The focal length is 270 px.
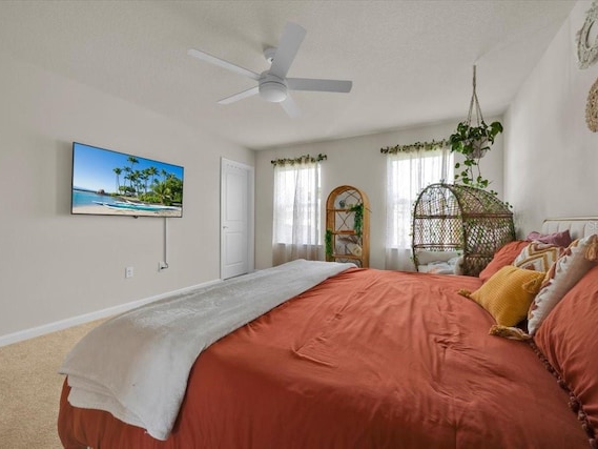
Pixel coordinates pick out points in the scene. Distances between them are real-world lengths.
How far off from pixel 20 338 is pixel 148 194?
1.81 m

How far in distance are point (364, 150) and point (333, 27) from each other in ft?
8.33

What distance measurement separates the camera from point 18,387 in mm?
1800

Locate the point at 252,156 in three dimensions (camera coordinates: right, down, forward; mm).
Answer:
(-896, -1330, 5306)

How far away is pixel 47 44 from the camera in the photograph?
7.39 feet

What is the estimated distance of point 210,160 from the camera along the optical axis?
4.41 meters

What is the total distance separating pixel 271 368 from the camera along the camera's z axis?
0.85 meters

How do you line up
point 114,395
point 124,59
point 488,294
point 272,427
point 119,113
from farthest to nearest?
point 119,113
point 124,59
point 488,294
point 114,395
point 272,427

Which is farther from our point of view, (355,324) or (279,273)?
(279,273)

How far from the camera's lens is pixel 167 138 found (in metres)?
3.75

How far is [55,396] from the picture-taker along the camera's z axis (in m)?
1.72

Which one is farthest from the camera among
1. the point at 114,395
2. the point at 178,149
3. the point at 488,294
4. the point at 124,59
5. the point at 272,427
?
the point at 178,149

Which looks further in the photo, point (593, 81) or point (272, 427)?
point (593, 81)

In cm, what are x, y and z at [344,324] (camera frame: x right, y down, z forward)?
(20, 44, 120)

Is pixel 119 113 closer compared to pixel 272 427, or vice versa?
pixel 272 427

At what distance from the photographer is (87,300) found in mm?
2971

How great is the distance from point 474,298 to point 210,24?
2.51 metres

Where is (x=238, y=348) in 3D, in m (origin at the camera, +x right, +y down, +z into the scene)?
(-0.21, 0.44, 0.96)

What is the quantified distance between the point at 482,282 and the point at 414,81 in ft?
6.71

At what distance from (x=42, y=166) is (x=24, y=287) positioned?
113cm

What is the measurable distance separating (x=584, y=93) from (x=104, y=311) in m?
4.58

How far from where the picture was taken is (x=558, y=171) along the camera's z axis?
78.3 inches

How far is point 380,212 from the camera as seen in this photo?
14.0ft
